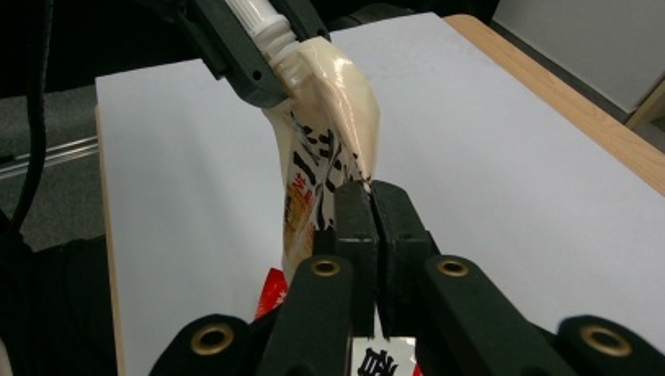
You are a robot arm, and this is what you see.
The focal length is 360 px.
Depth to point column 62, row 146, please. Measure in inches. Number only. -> 49.0
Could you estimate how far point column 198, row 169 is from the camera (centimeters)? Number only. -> 35.9
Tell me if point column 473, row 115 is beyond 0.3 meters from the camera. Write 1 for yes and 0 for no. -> 1
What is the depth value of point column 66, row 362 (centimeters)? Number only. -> 32.8
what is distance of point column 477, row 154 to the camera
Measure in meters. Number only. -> 0.378
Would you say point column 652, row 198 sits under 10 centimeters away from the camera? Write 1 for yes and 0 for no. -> 0
